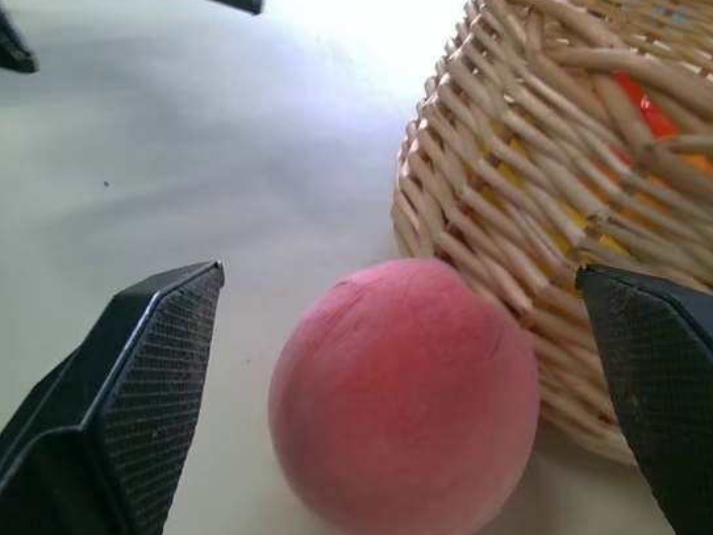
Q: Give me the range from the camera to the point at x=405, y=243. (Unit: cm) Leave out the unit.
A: 18.8
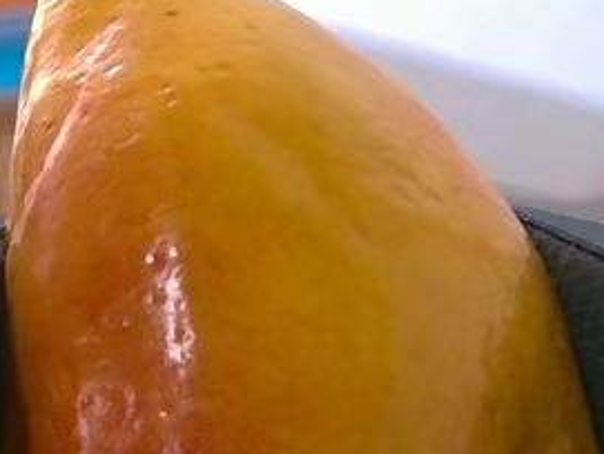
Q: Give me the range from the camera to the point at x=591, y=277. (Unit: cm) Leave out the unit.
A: 8.1
